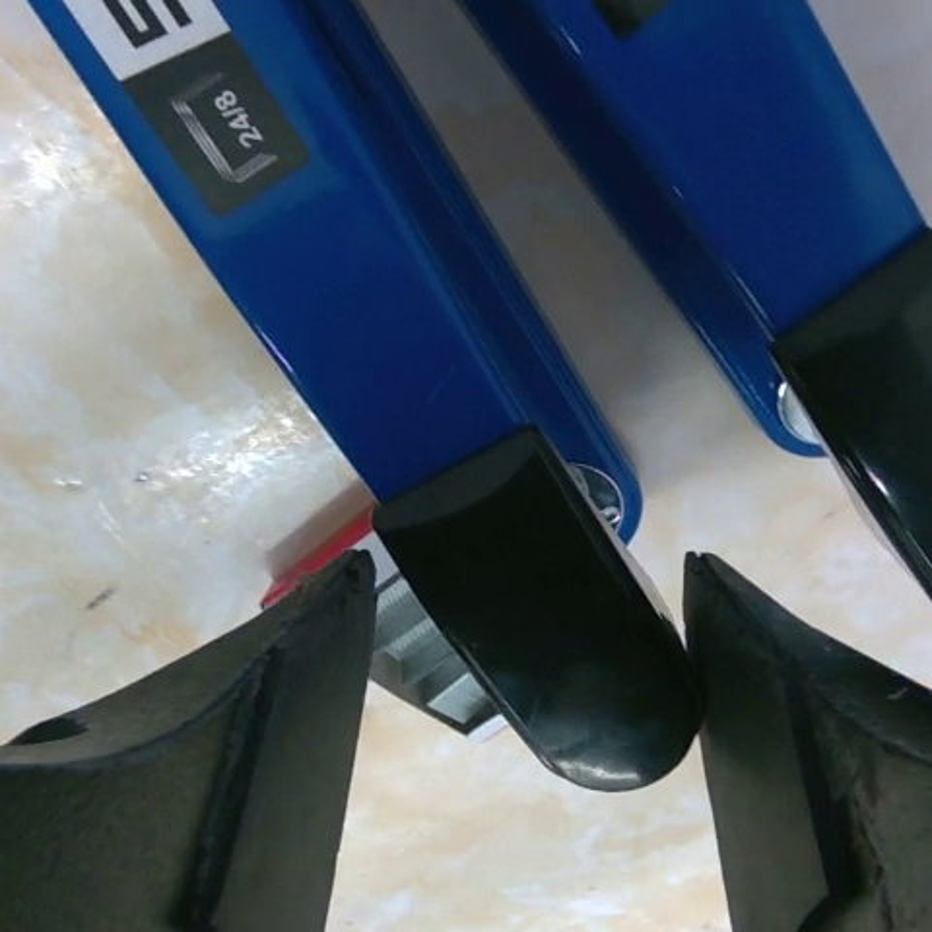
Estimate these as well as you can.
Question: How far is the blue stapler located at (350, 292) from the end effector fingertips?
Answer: The gap between the jaw tips and the blue stapler located at (350, 292) is about 6.5 centimetres.

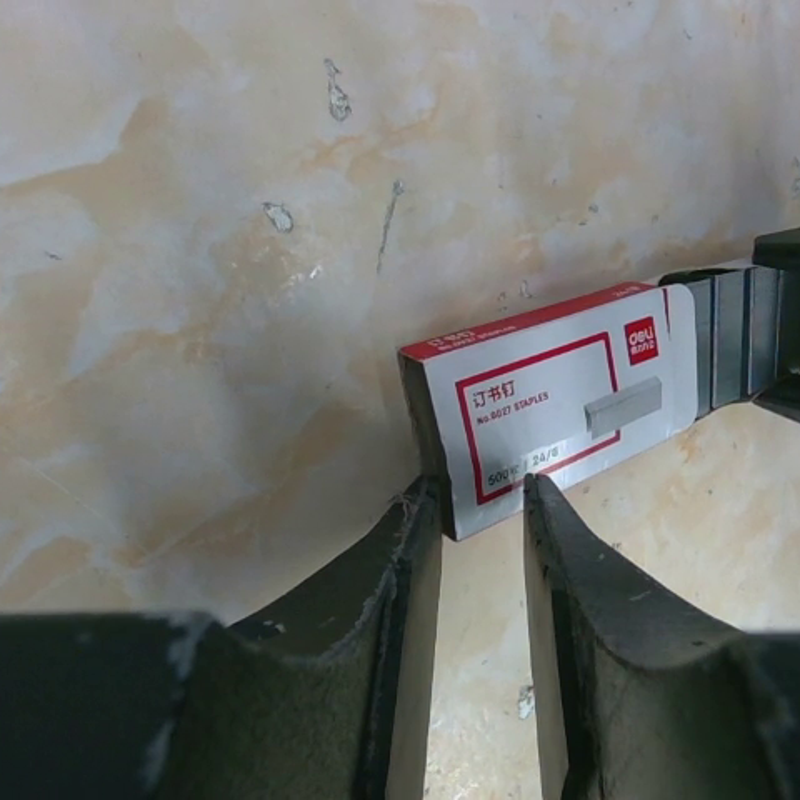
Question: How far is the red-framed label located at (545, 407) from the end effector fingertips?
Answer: The gap between the jaw tips and the red-framed label located at (545, 407) is about 2.3 centimetres.

